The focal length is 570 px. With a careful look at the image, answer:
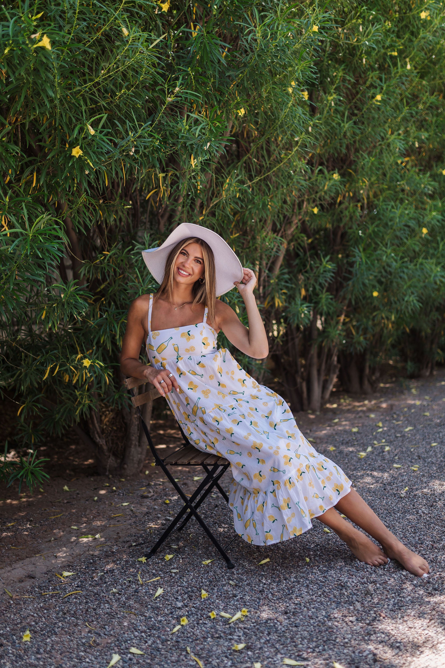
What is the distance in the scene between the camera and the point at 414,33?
4.20m

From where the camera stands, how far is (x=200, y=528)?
2.86 meters

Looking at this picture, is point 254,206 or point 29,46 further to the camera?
point 254,206

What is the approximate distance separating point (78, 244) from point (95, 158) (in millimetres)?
947

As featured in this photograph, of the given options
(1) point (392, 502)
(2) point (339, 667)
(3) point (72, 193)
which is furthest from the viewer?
(1) point (392, 502)

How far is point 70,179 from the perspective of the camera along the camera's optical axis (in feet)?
7.68

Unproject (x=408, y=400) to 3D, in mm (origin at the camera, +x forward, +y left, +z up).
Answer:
(5624, -1836, -656)

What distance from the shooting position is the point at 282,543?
2.62m

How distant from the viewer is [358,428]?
472cm

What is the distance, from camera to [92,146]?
224 cm

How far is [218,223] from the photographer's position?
3.44 m

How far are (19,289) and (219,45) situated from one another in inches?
64.3

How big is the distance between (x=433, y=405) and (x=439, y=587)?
3.41m

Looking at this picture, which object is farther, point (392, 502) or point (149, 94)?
point (392, 502)

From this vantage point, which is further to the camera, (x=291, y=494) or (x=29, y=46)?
(x=291, y=494)

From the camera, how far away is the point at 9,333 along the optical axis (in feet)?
9.22

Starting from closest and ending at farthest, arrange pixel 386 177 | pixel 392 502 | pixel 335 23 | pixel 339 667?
pixel 339 667 → pixel 392 502 → pixel 335 23 → pixel 386 177

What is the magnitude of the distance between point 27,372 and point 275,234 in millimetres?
2050

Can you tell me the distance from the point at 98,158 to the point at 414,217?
315 centimetres

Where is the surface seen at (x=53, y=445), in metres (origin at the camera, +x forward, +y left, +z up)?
(4.37, 1.29, -0.86)

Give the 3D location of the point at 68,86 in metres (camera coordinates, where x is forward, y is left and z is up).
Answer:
(2.23, 0.60, 0.97)

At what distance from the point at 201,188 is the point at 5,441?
7.09 ft

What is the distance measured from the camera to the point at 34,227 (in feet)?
7.11
